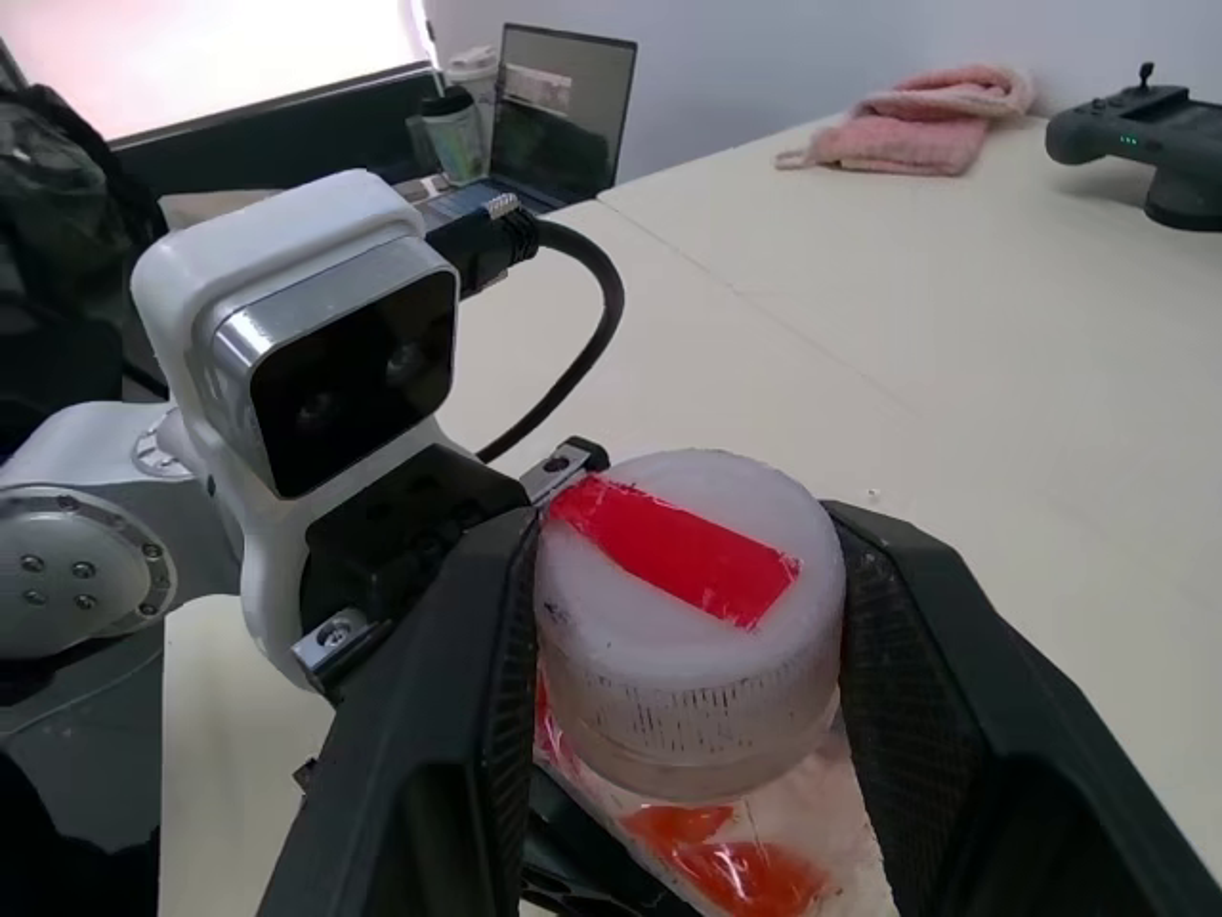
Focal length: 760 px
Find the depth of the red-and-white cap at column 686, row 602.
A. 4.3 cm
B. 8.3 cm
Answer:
B
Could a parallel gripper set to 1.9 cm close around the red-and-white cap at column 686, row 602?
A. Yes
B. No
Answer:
B
